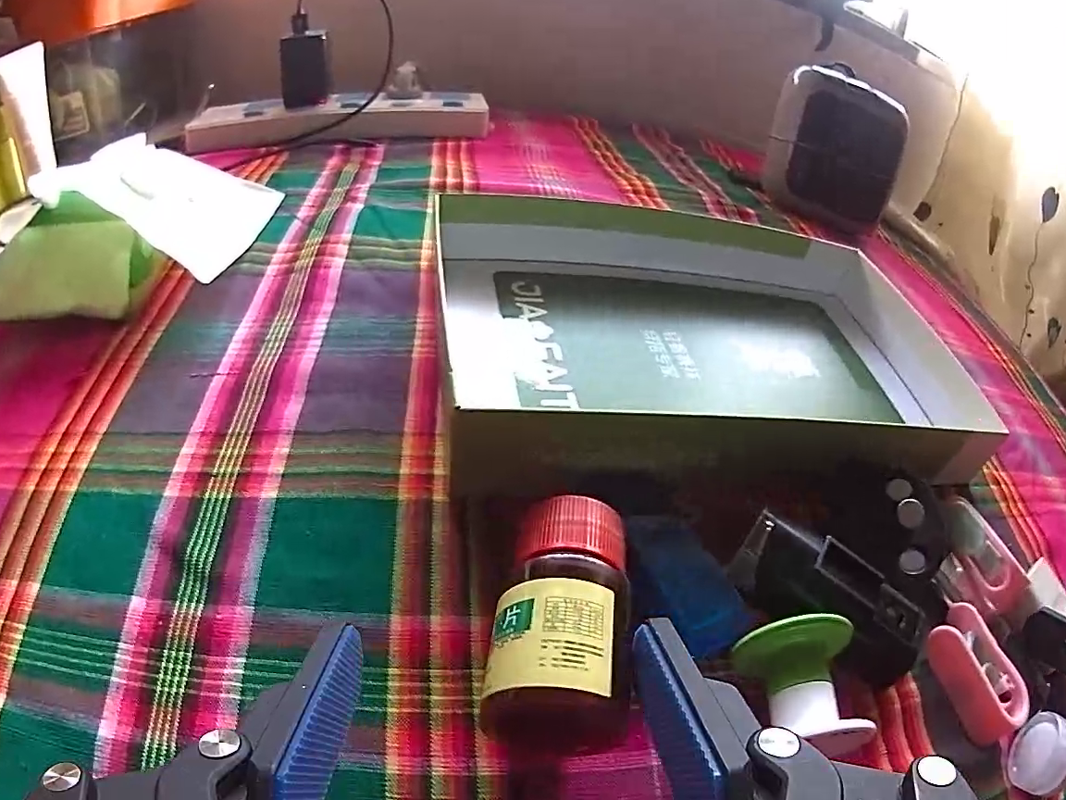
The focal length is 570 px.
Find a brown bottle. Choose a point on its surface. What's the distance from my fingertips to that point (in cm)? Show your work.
Where the fingertips would meet: at (492, 631), depth ≈ 13.1 cm
Brown bottle: at (553, 695), depth ≈ 10.8 cm
Forward = object depth - fingertip depth = 10.8 - 13.1 = -2.3 cm
Right of the fingertips ≈ 1.2 cm
Down from the fingertips ≈ 0.8 cm
Straight-line distance = √(forward² + right² + down²) = √((-2.3)² + 1.2² + 0.8²) = 2.7 cm
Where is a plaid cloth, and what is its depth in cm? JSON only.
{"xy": [106, 532], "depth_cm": 14.7}
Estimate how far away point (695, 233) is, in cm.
25.4
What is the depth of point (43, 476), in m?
0.16
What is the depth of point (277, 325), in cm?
21.8
